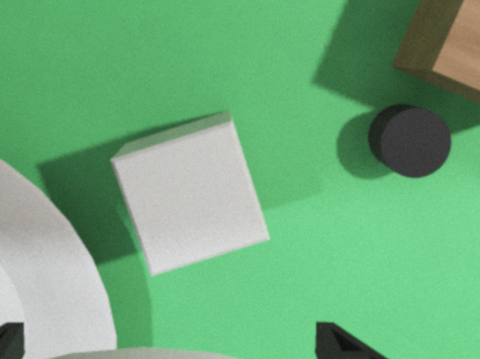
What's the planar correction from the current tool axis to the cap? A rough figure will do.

right by 10 cm / up by 2 cm

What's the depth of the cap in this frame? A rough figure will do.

28 cm

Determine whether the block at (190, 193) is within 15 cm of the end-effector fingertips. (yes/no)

yes

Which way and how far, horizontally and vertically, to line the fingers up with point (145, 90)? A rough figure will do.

left by 2 cm / up by 4 cm

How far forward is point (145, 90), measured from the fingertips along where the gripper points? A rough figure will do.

16 cm

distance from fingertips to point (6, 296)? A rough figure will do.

18 cm

